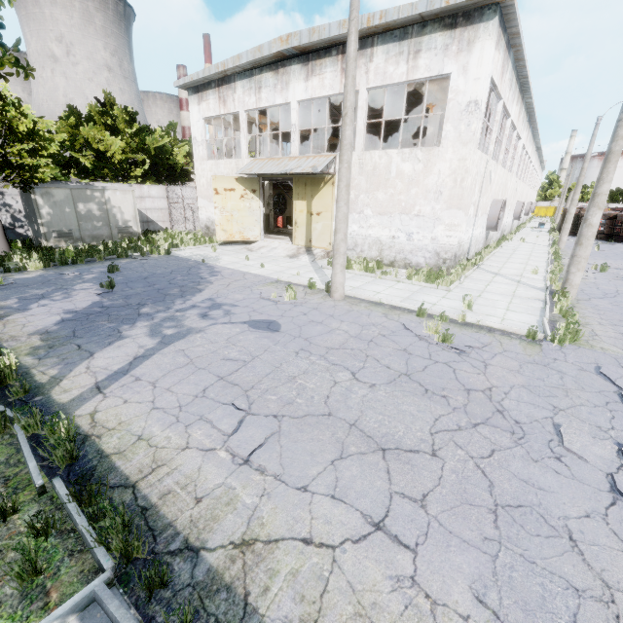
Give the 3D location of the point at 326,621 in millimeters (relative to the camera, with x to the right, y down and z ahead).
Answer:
(124, 2541, 2553)

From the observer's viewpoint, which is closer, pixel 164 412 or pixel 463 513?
pixel 463 513

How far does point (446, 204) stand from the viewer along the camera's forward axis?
13.7m

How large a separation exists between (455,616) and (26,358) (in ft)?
26.5

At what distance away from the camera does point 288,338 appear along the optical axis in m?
7.61

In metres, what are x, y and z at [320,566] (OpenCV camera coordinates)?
(0.09, 2.40, 2.94)

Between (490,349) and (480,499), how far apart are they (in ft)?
14.8

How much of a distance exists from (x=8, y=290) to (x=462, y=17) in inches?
747

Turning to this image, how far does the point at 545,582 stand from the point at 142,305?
10235 mm

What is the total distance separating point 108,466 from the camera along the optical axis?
3.92 metres

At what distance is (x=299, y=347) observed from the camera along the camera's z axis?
7.18 metres

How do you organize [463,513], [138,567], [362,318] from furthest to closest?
1. [362,318]
2. [463,513]
3. [138,567]

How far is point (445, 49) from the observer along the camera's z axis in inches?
482

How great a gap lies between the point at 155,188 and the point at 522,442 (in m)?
28.5

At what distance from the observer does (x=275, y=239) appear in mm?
21266

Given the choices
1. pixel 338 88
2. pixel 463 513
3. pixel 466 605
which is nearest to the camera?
pixel 466 605

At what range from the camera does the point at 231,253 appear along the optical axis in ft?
59.6

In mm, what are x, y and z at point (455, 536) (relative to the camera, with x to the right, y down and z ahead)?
(1487, 2334, 3227)

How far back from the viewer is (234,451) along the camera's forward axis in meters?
4.18

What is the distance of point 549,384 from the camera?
19.6 feet

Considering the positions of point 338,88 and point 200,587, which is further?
point 338,88

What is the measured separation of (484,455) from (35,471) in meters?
5.65

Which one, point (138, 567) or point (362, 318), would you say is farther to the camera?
point (362, 318)
